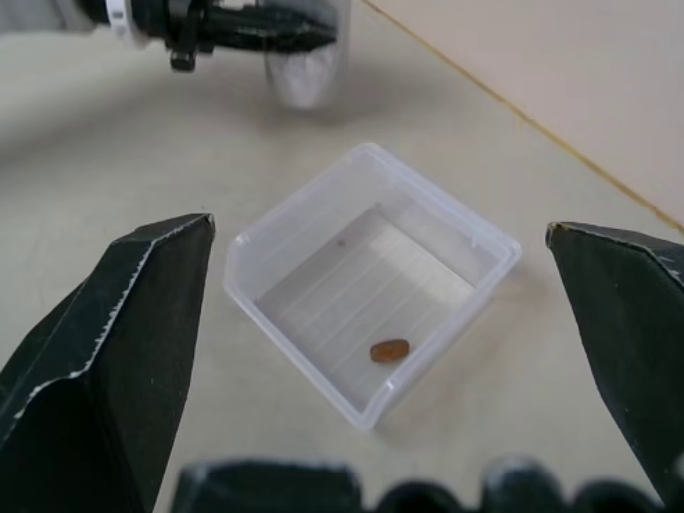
Q1. Grasp planning: width of the box? No need to be exact.
A1. 11cm

Q2. Report the depth value at the box. No need to be exact.
A2. 26cm

